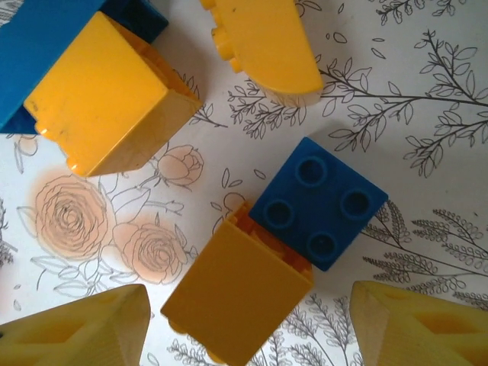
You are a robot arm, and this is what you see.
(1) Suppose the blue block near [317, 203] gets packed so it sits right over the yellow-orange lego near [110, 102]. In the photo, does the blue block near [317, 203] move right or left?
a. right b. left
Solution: b
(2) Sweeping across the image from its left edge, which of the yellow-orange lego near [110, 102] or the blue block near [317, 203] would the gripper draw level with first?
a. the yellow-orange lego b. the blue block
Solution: a
